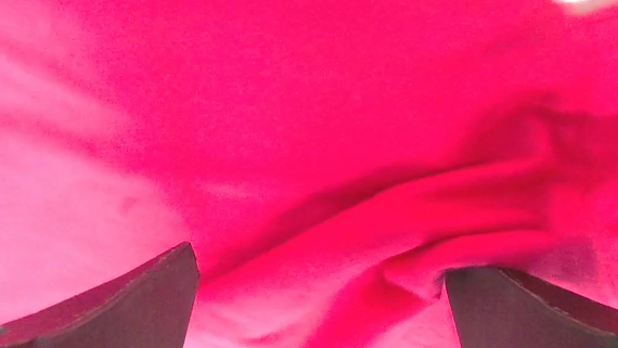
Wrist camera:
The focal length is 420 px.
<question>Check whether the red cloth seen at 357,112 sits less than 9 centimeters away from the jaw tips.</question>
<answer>yes</answer>
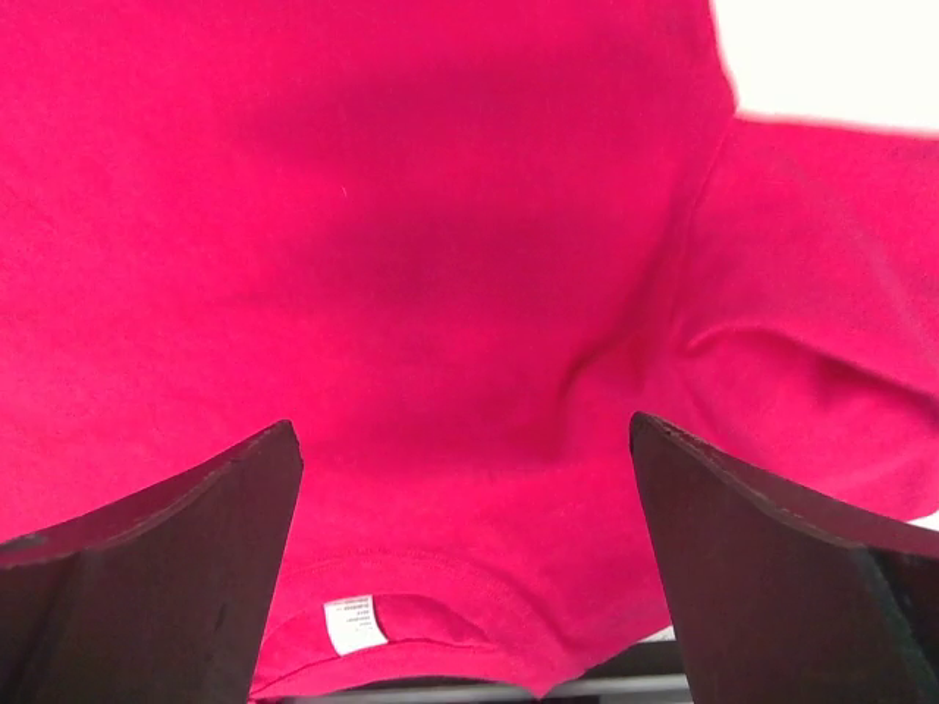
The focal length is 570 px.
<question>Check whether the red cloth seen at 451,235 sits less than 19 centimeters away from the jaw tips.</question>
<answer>yes</answer>
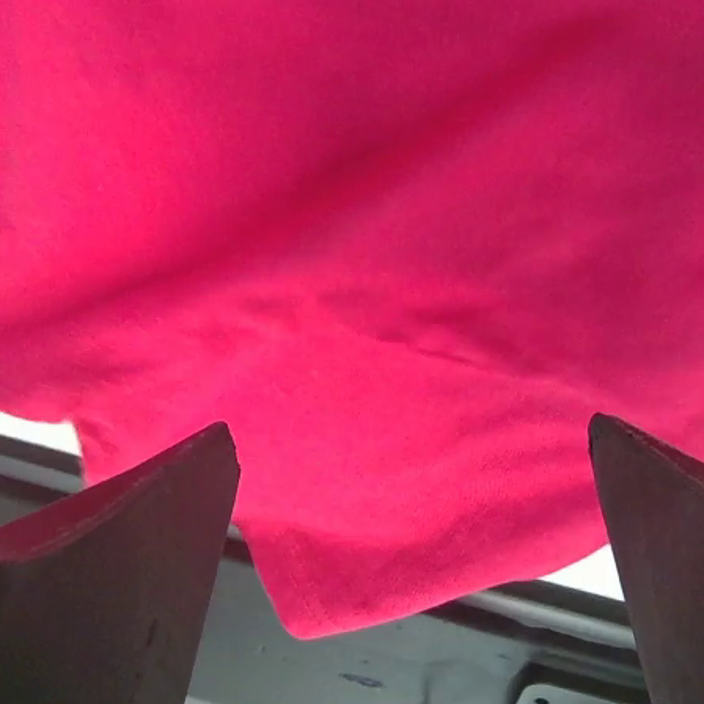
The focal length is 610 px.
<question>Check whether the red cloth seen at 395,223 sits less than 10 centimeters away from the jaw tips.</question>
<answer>yes</answer>
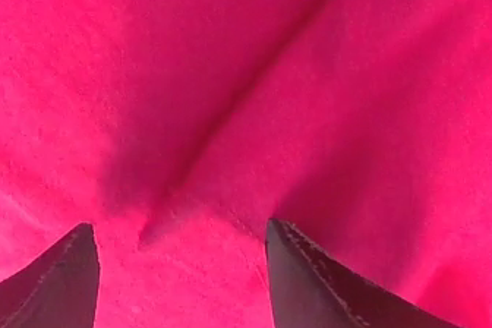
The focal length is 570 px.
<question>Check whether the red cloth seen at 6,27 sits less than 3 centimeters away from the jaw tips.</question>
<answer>no</answer>
